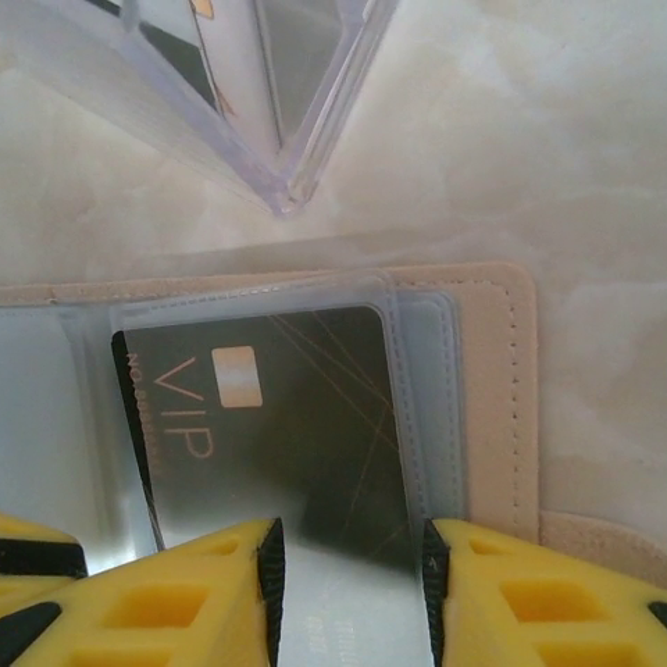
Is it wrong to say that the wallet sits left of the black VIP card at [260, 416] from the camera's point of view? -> yes
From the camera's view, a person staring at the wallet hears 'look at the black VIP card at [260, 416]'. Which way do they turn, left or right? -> left
